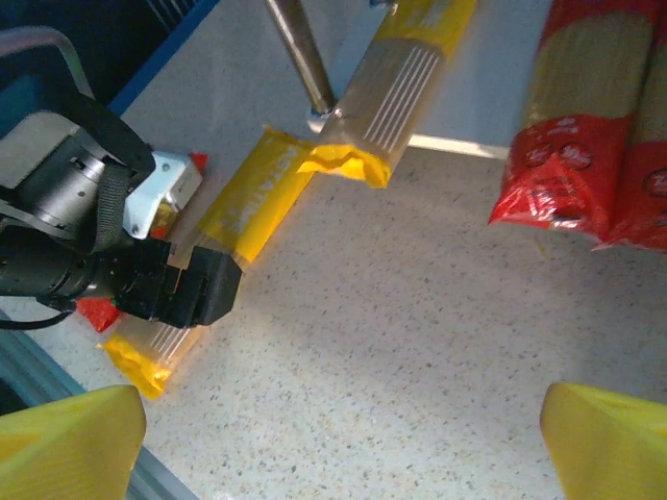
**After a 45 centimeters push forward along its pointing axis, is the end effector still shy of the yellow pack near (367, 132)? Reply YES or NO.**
NO.

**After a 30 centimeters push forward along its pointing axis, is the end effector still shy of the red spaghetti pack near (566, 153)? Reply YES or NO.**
NO.

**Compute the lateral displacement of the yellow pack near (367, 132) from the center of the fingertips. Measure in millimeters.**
23 right

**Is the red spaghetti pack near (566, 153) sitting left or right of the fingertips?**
right

